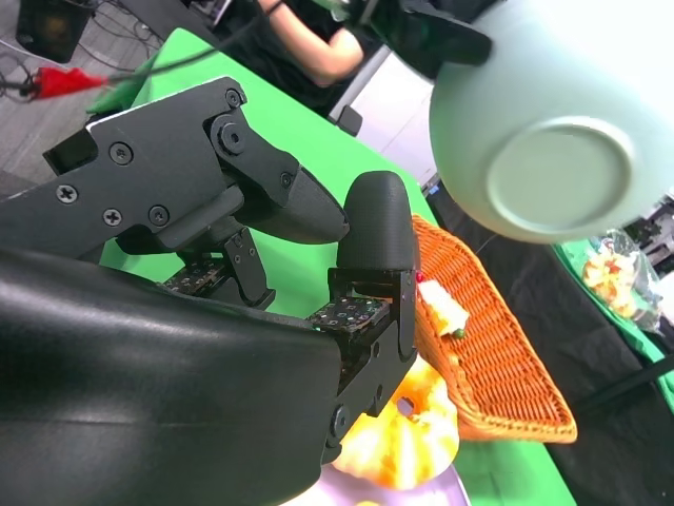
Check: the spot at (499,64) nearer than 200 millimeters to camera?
no

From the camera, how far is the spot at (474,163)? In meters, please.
approx. 0.290 meters

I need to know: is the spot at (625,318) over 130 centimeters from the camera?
no

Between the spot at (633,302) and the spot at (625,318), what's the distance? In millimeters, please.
approx. 48 millimeters

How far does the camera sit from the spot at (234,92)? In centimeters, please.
approx. 8.7 centimeters

